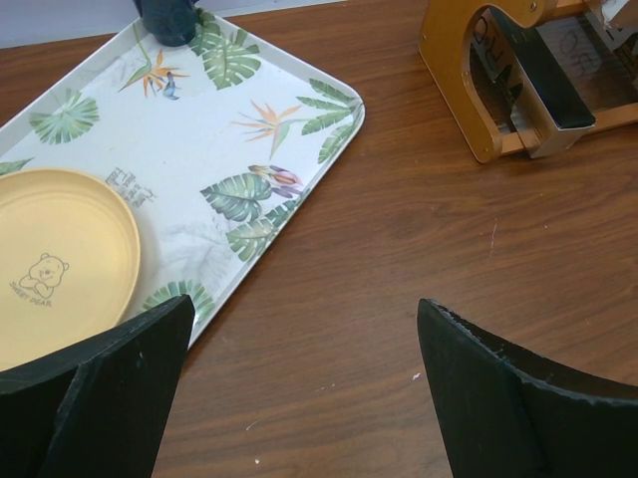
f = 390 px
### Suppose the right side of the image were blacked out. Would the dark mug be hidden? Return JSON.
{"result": "no"}

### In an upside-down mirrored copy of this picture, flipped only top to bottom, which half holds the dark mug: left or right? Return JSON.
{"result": "left"}

